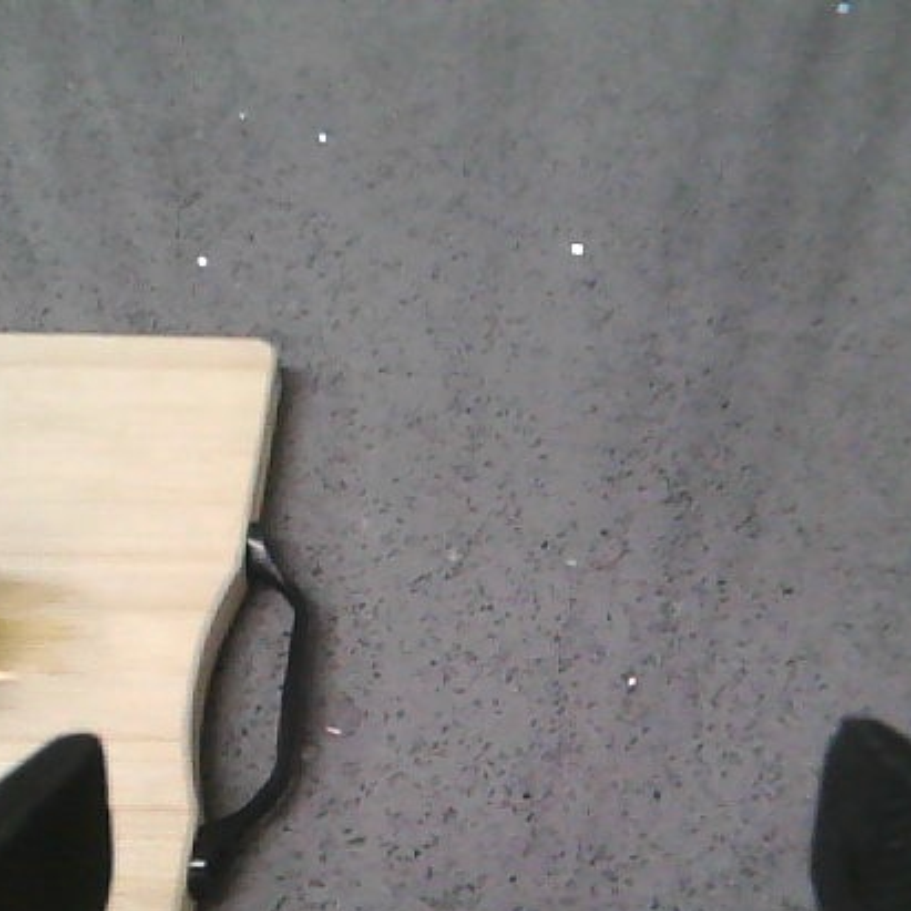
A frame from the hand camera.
> How far would my fingertips travel in a straight line to get to the black strap handle at (220, 836)? No need to be exact. Tell me briefly.
That's about 7 in.
